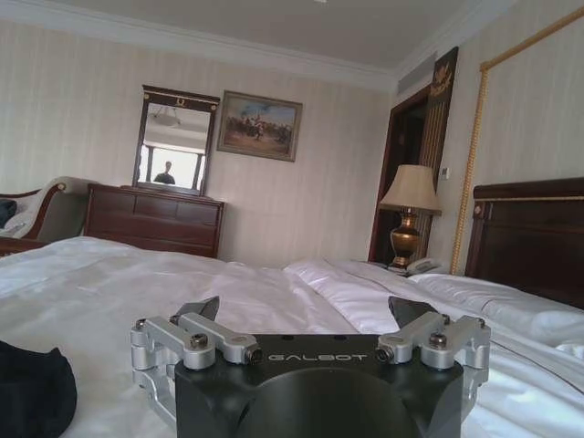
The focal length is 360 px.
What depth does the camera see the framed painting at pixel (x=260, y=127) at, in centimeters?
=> 363.4 centimeters
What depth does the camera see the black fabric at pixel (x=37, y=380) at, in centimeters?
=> 42.9 centimeters
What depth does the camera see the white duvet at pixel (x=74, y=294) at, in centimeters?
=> 83.3 centimeters
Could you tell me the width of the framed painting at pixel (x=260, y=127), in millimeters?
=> 785 millimeters
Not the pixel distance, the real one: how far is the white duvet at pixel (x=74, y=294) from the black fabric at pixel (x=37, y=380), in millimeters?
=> 451 millimeters
